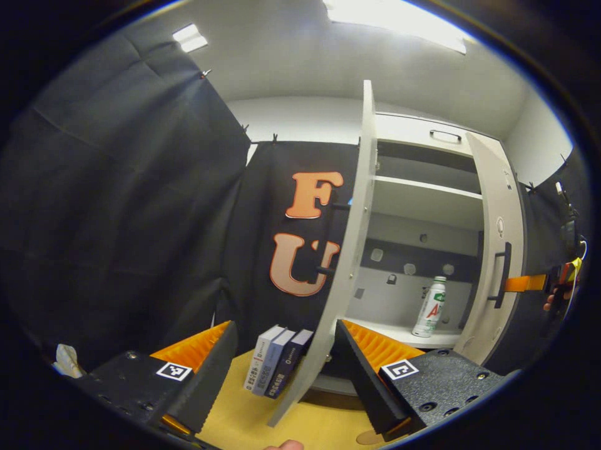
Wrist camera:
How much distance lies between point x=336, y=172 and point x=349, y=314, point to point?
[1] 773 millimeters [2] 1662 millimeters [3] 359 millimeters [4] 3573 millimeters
[1]
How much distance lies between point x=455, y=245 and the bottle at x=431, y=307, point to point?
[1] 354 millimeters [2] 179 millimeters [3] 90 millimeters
[1]
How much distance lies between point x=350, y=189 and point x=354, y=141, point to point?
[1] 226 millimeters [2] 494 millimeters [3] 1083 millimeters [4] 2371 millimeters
[2]
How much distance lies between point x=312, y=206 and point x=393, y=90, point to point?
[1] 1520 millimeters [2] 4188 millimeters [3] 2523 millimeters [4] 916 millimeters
[1]
